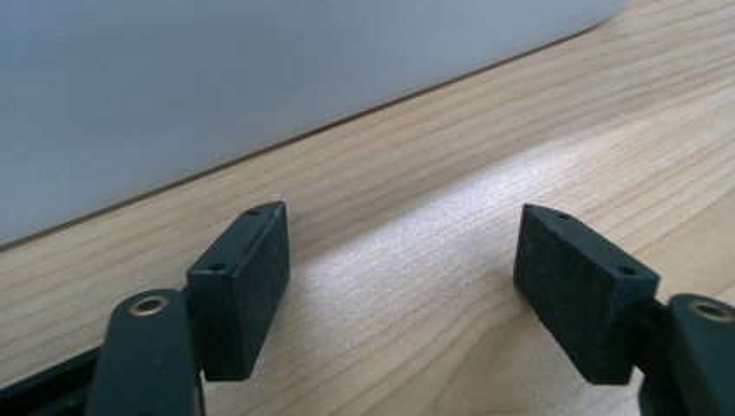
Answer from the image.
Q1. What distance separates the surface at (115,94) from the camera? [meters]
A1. 0.083 m

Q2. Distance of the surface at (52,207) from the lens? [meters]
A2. 0.102 m

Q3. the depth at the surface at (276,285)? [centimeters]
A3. 8.3 cm

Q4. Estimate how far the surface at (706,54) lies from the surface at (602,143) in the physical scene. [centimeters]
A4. 7.5 cm

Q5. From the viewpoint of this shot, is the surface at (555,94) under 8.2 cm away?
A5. no

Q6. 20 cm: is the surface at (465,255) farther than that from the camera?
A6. no

